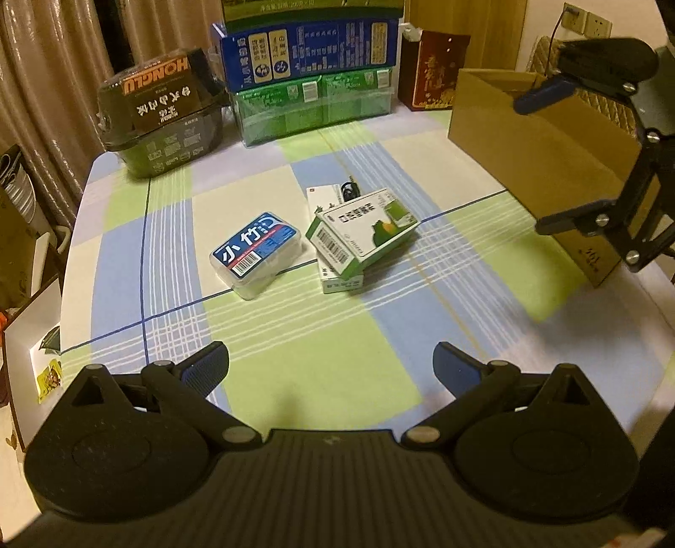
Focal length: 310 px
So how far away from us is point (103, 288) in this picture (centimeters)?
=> 30.0 centimeters
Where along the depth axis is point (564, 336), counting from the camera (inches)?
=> 10.0 inches
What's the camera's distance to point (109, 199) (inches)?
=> 15.6 inches
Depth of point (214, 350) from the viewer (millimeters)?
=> 117 millimeters
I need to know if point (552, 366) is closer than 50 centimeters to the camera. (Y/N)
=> Y
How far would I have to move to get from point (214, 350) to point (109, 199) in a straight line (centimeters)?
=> 43.7 centimeters
